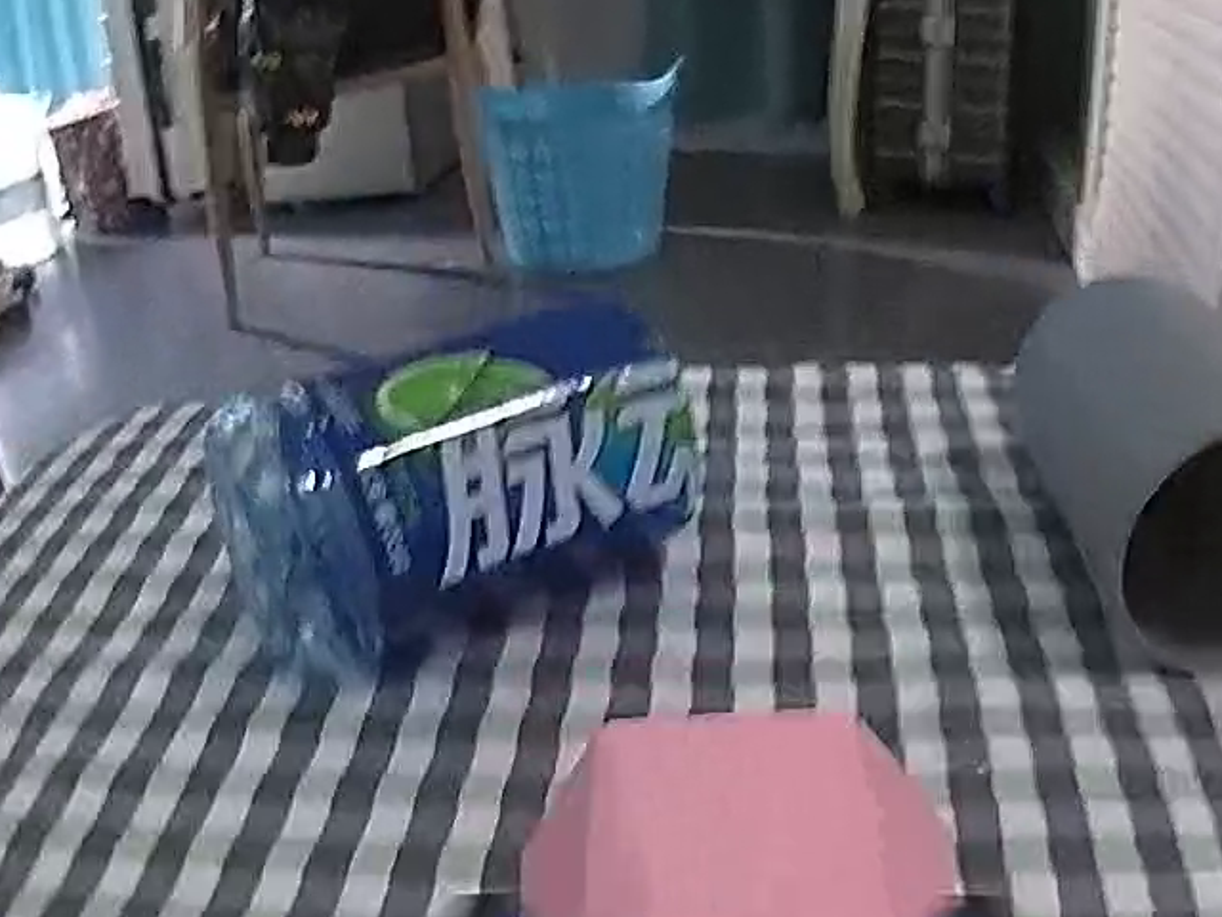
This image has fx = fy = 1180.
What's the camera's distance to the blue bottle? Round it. ~25 centimetres.
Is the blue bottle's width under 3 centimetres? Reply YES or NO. NO.
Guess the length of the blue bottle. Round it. ~12 centimetres.
